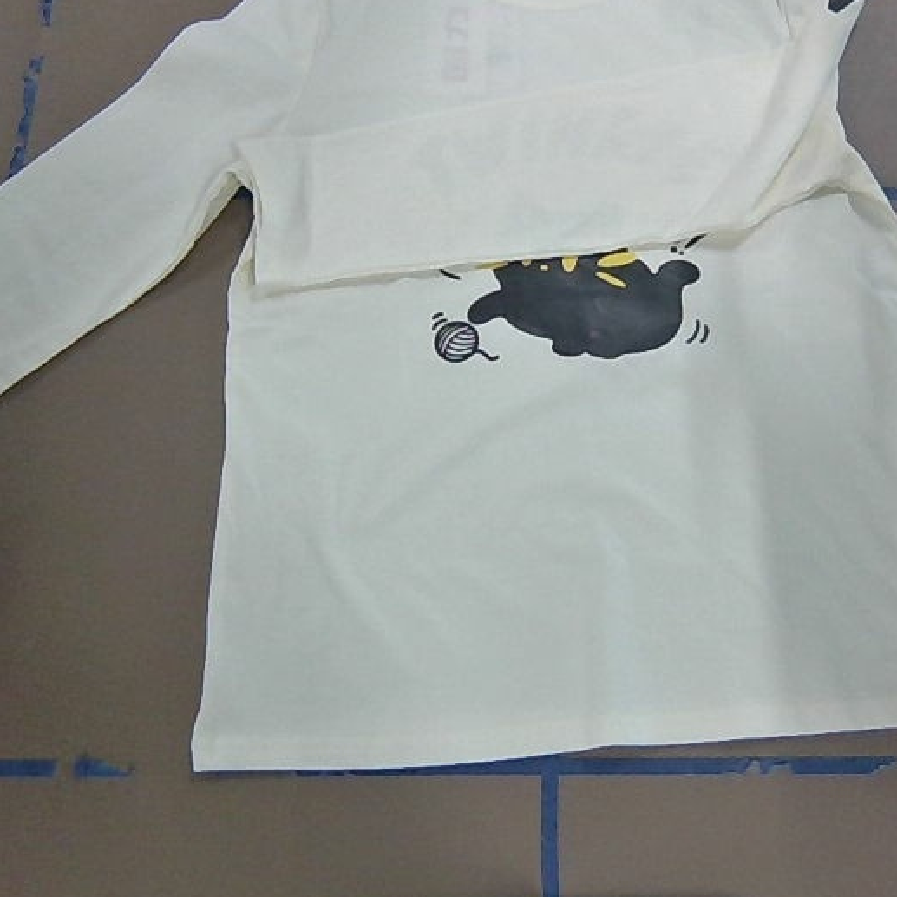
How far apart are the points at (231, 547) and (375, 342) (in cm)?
16.9
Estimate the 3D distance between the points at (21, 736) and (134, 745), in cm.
7.1
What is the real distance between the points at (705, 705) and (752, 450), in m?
0.172
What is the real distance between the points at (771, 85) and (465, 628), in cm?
46.1
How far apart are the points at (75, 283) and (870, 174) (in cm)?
57.8
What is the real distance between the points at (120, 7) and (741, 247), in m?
0.519
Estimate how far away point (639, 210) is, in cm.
89.0
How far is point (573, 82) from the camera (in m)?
0.932
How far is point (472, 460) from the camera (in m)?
0.823
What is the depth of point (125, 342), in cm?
85.6
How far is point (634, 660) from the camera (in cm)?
77.6
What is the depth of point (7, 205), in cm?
89.0
